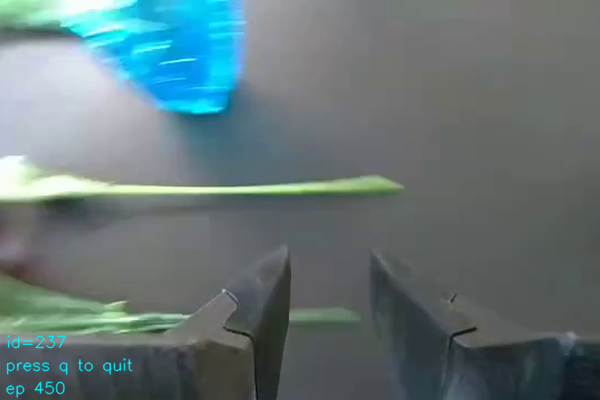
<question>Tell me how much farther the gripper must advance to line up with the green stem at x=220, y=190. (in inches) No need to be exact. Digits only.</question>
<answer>6</answer>
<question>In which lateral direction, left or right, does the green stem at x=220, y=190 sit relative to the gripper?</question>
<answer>left</answer>
